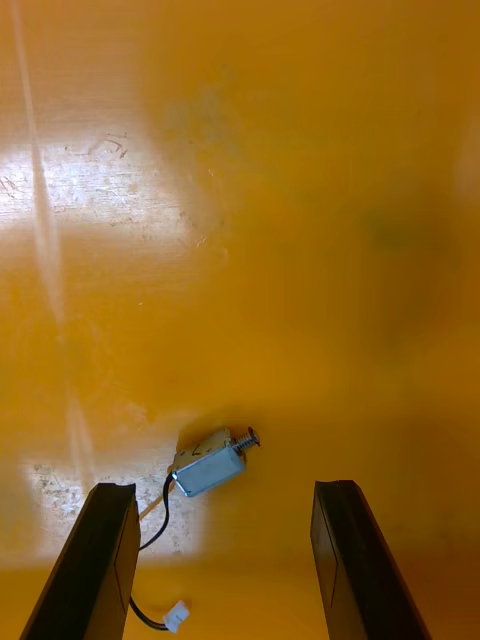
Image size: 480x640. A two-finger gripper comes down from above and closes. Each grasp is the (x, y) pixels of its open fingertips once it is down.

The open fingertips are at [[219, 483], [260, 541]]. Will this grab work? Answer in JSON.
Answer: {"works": false, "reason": "misses"}

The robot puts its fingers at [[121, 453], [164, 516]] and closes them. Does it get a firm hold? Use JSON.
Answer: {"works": false, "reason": "misses"}

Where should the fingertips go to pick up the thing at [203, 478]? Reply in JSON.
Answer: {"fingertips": [[191, 411], [242, 489]]}

